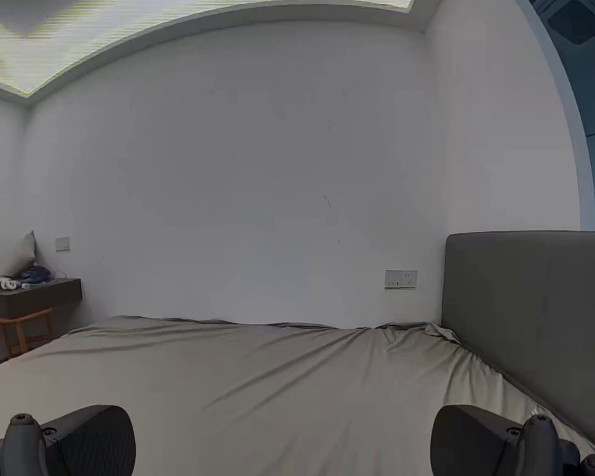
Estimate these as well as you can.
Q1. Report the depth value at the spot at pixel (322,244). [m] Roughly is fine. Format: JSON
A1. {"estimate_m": 1.34}

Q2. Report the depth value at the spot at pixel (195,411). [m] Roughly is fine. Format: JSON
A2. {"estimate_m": 0.55}

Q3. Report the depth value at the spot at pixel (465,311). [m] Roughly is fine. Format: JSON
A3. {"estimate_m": 1.03}

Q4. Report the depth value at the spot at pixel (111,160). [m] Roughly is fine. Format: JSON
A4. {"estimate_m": 1.40}

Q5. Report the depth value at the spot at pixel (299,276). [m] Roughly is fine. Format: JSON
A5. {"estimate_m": 1.34}

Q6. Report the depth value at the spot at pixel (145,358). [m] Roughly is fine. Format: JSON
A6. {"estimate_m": 0.83}

